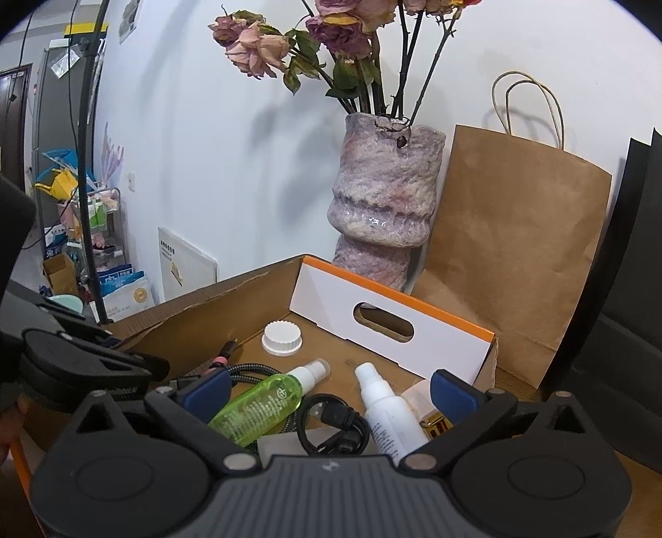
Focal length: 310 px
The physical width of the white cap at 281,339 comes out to 3.9 centimeters.
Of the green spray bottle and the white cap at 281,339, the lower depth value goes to the green spray bottle.
